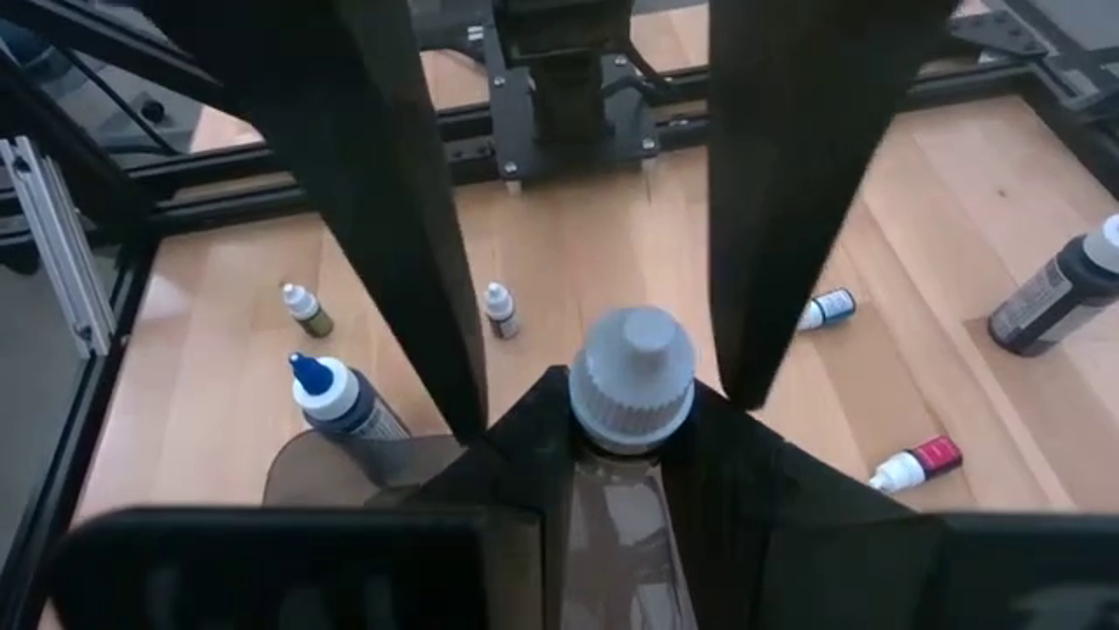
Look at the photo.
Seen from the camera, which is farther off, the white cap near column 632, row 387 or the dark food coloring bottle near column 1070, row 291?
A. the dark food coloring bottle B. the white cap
A
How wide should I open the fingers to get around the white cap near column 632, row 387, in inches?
0.7in
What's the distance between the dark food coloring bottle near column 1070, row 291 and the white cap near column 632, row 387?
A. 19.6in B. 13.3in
B
